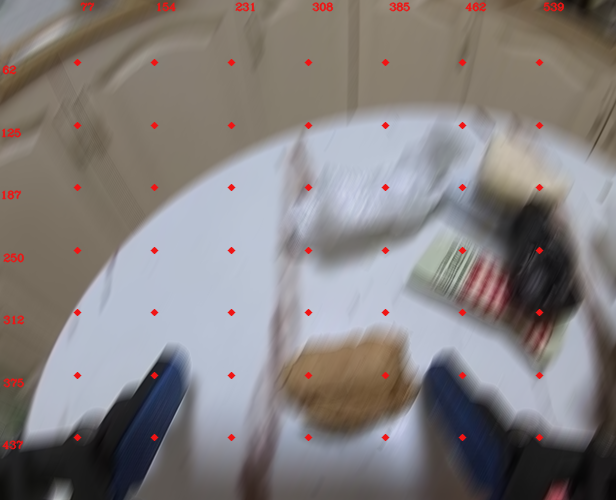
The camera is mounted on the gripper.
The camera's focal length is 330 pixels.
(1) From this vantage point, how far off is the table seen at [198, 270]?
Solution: 194 mm
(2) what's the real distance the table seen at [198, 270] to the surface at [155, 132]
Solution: 624 mm
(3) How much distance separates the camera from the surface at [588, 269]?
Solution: 177 mm
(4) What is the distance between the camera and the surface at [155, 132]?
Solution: 680 mm
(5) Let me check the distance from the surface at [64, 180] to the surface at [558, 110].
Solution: 1173 mm
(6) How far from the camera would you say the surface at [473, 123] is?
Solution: 271 mm
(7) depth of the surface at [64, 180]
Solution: 556 mm
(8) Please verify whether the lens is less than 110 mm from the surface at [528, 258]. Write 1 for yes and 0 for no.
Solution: 0
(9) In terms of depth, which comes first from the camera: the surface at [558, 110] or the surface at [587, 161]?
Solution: the surface at [587, 161]
